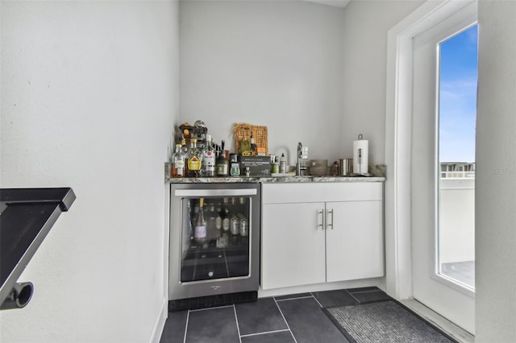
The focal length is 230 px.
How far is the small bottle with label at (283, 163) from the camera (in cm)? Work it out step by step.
Edges: (283, 152), (283, 173)
Actual span ≈ 21.8 cm
Span in pixels = 173 - 152 = 21 px
Distance = focal length · actual span / span in pixels = 230 · 21.8 / 21 = 238.8 cm
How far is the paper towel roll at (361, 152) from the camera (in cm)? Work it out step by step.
Edges: (361, 134), (360, 174)
Actual span ≈ 35.6 cm
Span in pixels = √((361 - 360)² + (174 - 134)²) = 40 px
Distance = focal length · actual span / span in pixels = 230 · 35.6 / 40 = 204.7 cm
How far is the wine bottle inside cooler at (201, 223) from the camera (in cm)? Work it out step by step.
Edges: (200, 197), (200, 244)
Actual span ≈ 35.0 cm
Span in pixels = 244 - 197 = 47 px
Distance = focal length · actual span / span in pixels = 230 · 35.0 / 47 = 171.3 cm
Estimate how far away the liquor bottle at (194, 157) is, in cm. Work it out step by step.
Edges: (194, 137), (194, 177)
Actual span ≈ 30.4 cm
Span in pixels = 177 - 137 = 40 px
Distance = focal length · actual span / span in pixels = 230 · 30.4 / 40 = 174.8 cm
